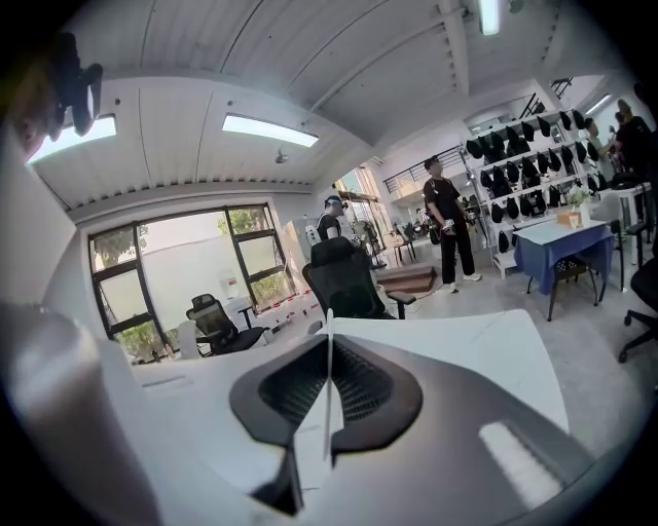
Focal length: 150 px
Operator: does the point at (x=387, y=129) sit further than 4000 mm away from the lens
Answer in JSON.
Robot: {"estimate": false}
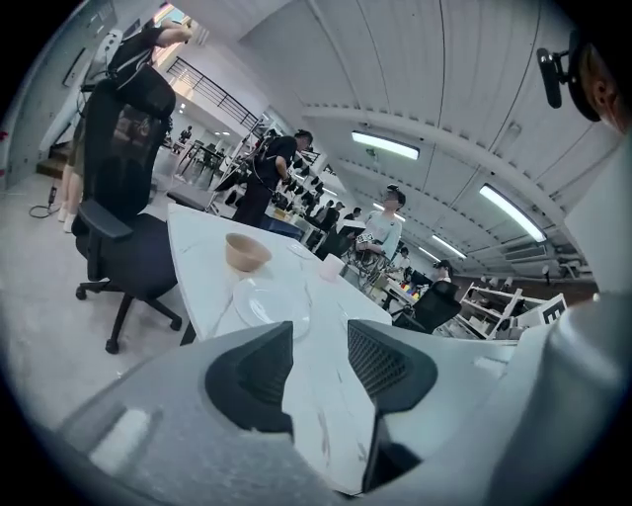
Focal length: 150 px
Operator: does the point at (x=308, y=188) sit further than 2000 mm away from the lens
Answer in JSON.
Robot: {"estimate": true}
